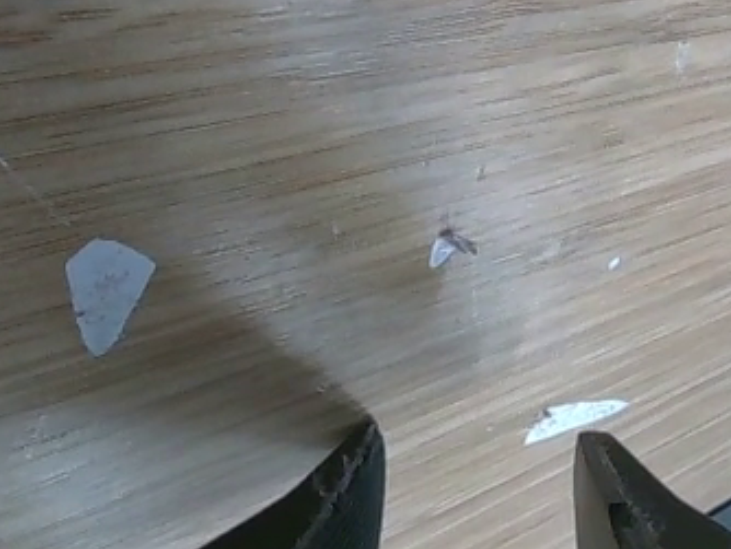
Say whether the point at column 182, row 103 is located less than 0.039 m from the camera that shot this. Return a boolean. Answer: false
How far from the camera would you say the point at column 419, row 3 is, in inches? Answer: It's about 3.7 in away.
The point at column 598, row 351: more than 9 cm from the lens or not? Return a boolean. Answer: true
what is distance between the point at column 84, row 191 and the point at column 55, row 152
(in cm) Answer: 0.5 cm or so.
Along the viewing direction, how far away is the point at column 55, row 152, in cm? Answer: The depth is 8.5 cm.
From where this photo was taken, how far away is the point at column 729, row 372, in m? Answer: 0.233 m.
